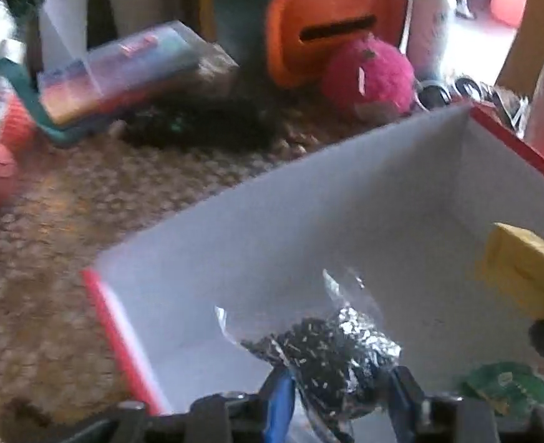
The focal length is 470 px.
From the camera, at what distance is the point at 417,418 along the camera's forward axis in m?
0.10

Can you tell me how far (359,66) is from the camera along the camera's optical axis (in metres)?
0.45

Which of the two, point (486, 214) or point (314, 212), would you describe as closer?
point (314, 212)

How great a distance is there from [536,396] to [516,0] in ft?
8.05

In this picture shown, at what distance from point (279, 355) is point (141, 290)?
13.7cm

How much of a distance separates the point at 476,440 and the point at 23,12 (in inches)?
68.24

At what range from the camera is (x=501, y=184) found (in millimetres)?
321

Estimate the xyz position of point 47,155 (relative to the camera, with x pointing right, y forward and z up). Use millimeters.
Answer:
(-267, 501, 81)

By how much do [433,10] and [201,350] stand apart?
43.4cm

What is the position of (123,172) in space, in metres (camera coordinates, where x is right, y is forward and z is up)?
(-0.155, 0.465, 0.052)

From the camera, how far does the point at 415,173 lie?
33.8 cm

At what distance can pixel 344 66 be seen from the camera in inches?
18.25

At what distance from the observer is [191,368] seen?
30.6 centimetres

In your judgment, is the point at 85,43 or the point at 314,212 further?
the point at 85,43

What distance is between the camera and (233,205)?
0.875 ft

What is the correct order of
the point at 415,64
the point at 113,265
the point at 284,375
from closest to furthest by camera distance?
the point at 284,375 → the point at 113,265 → the point at 415,64

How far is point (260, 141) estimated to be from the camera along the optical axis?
47.0 cm
